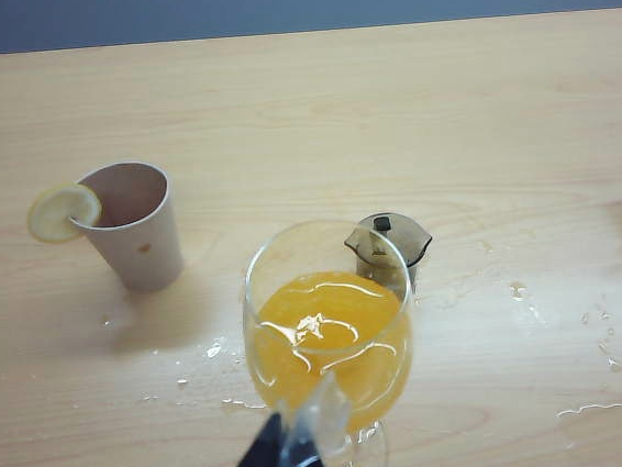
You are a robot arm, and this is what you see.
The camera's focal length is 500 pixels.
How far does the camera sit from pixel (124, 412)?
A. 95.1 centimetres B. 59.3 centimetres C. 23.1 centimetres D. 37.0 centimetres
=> D
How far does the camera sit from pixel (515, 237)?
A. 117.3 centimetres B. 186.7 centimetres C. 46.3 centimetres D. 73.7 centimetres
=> C
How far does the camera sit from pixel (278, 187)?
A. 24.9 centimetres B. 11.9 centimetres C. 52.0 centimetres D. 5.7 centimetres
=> C
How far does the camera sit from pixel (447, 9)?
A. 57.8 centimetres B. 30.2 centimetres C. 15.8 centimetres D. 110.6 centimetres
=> D
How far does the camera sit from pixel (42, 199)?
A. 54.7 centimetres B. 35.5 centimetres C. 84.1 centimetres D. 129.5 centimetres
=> B
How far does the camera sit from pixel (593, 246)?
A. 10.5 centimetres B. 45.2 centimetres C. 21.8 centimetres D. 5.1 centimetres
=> B
